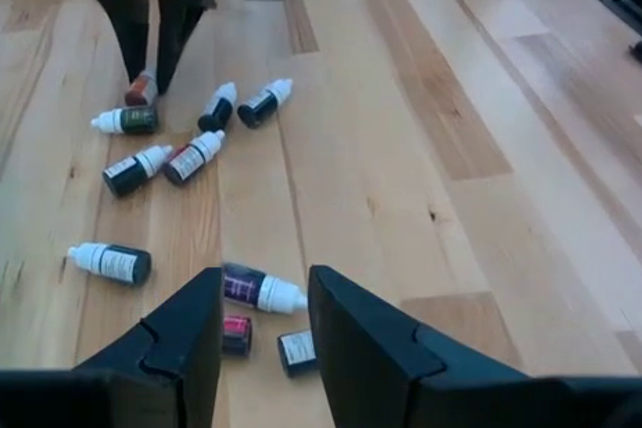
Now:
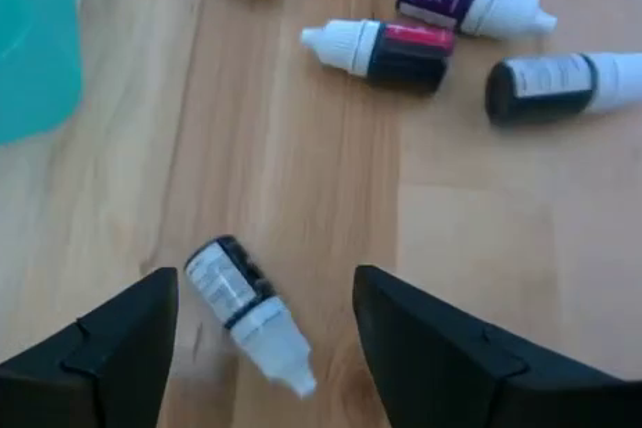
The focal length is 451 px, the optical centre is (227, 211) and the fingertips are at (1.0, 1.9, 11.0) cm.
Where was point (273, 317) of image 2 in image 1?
out of view
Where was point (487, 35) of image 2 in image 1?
[274, 312]
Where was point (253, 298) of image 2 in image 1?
out of view
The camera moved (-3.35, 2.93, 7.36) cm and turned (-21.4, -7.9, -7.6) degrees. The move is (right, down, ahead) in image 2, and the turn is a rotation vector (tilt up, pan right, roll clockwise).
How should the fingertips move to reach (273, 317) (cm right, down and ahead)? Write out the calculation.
In image 1: out of view, so can't triangulate
Estimated depth ≈ 12.2 cm
Right of the camera = (x - centre x) × depth / focal length = (273 - 227) × 12.2 / 451 = 1.2 cm
Down from the camera = (y - centre y) × depth / focal length = (317 - 211) × 12.2 / 451 = 2.9 cm
From the fingertips = (right, down, depth) - fingertips = (1.2, 2.9, 12.2) - (1.0, 1.9, 11.0) = (0.2, 1.0, 1.2) cm
Between the fingers? maybe
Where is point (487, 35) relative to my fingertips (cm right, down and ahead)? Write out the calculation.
In image 1: (274, 312)
Lens distortion: small
Corrected for the turn = (274, 312) rotated by (21.4, 7.9, 7.6) degrees = (335, 152)
Disparity in x = 335 - 487 = -152 px
Pixels from centre = 335 - 227 = 108 px
Depth = (focal length × move right - pixels from centre × move ahead) / disparity = (451 × (-3.35) - 108 × 7.36) / (-152) = (-1510.85 - 794.88) / (-152) = -2305.73 / (-152) = 15.2 cm
Right of the camera = (x - centre x) × depth / focal length = (487 - 227) × 15.2 / 451 = 8.8 cm
Down from the camera = (y - centre y) × depth / focal length = (35 - 211) × 15.2 / 451 = -5.9 cm
From the fingertips = (right, down, depth) - fingertips = (8.8, -5.9, 15.2) - (1.0, 1.9, 11.0) = (7.8, -7.8, 4.2) cm
Between the fingers? no
